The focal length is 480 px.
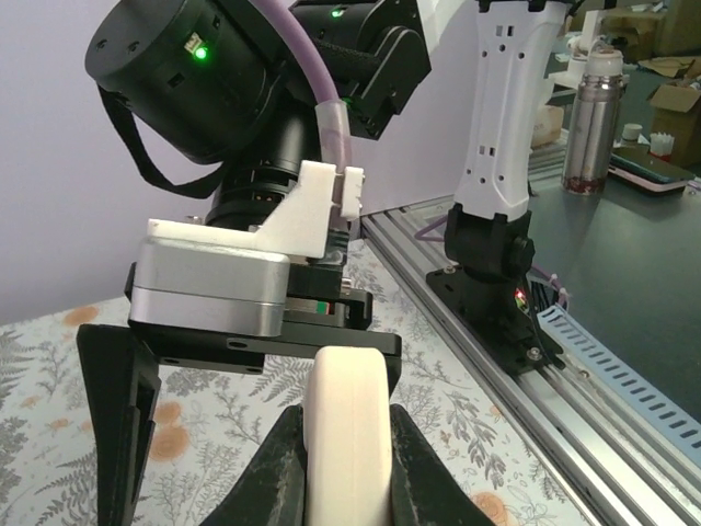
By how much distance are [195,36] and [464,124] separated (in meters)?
0.71

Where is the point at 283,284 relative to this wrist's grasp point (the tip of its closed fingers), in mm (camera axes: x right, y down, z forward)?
(-18, -28, 37)

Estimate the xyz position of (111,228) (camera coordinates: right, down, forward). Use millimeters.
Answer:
(-351, -50, 681)

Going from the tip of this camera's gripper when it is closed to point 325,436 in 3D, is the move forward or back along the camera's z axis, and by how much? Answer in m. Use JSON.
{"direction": "back", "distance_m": 0.019}

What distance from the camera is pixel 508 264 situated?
49.7 centimetres

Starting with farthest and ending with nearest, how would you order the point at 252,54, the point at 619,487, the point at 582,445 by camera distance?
the point at 582,445
the point at 619,487
the point at 252,54

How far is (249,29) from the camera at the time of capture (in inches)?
7.72

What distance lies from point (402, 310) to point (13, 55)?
1.850 feet

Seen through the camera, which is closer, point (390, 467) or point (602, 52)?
point (390, 467)

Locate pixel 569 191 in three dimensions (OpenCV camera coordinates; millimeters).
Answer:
(389, -128, 854)

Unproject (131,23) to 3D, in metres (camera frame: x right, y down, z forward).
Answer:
(-0.087, -0.095, 0.184)

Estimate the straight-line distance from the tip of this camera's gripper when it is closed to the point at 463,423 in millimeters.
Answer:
401

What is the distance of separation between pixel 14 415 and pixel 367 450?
22.96 inches

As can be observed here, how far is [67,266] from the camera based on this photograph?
68.4 centimetres

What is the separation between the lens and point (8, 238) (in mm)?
637

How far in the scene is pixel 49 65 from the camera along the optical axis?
56.3 centimetres

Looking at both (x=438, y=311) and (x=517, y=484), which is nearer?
(x=517, y=484)

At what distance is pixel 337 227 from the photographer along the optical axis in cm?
14.7

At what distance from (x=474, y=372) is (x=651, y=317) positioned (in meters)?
0.23

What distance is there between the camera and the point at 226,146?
0.21m

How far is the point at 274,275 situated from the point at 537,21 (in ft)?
1.23

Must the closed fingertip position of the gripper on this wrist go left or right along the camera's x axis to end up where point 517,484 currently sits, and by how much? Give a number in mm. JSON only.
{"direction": "right", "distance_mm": 143}

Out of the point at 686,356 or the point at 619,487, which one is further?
the point at 686,356

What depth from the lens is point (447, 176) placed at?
0.86m

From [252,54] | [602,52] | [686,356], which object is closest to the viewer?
[252,54]

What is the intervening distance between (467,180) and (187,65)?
353mm

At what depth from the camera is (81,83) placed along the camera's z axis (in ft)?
1.92
